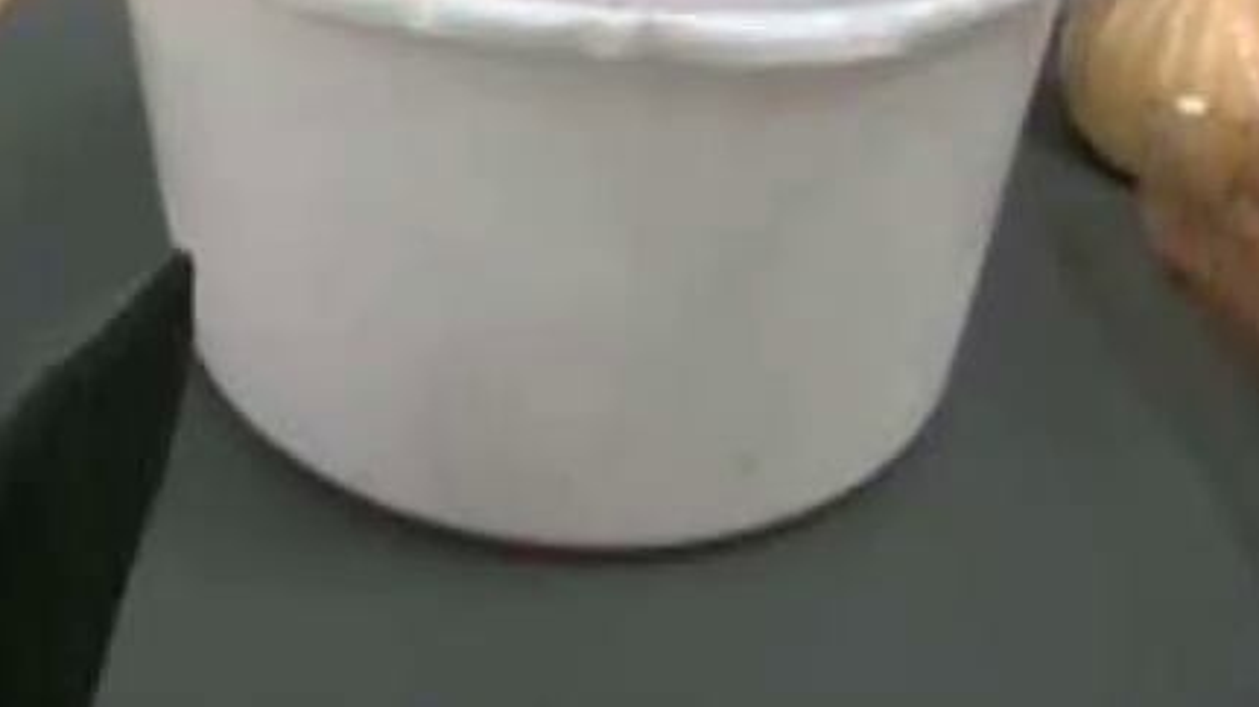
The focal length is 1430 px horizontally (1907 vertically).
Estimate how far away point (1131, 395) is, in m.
0.345
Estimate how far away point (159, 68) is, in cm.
27.5
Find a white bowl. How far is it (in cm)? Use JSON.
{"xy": [591, 229], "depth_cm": 24.9}
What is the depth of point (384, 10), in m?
0.228
